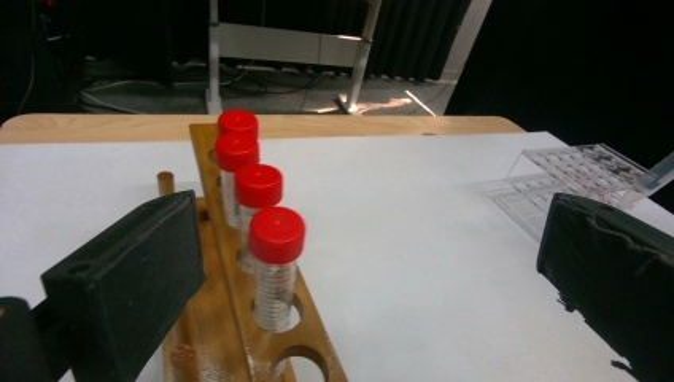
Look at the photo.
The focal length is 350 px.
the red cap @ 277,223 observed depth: 128 millimeters
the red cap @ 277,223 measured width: 19 millimeters
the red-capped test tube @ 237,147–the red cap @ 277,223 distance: 52 millimeters
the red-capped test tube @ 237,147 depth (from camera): 160 millimeters
